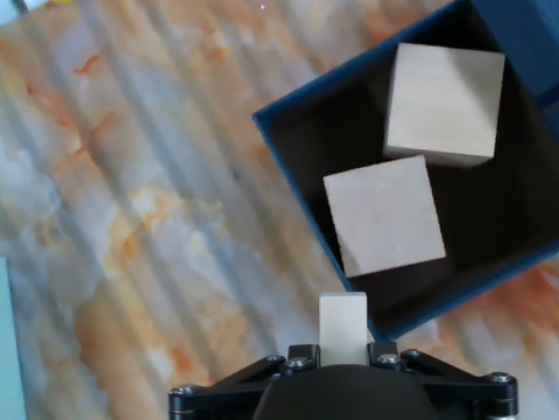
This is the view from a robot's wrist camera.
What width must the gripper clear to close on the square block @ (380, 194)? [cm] From the image, the width of the square block @ (380, 194) is estimated at 6cm.
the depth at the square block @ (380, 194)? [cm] Seen from the camera, the square block @ (380, 194) lies at a depth of 30cm.
